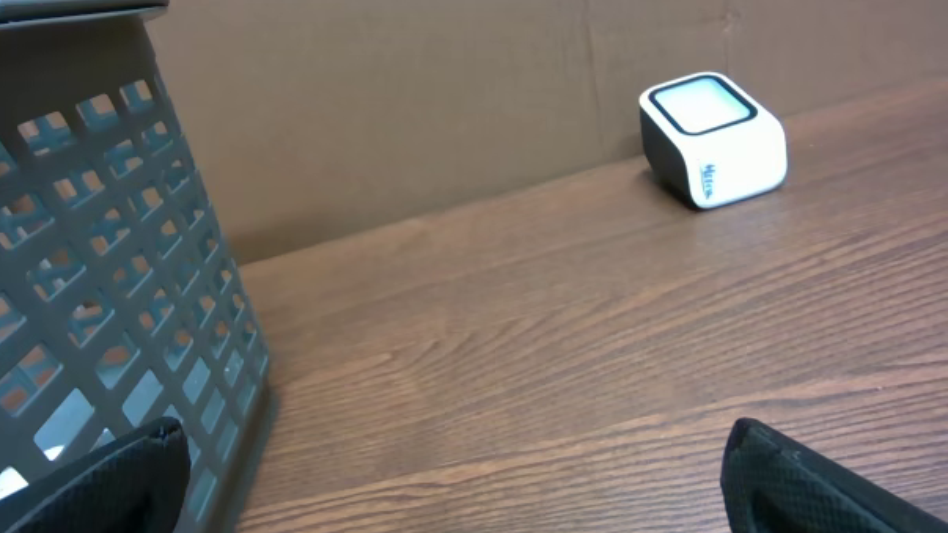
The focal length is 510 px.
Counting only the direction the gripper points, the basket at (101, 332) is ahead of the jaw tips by 11 centimeters.
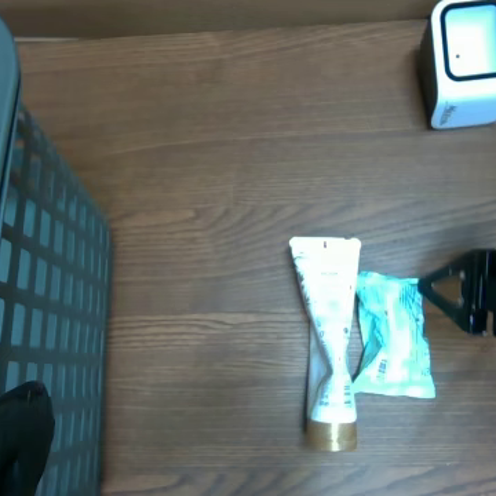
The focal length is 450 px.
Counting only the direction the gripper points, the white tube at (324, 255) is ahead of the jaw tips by 35 centimeters.
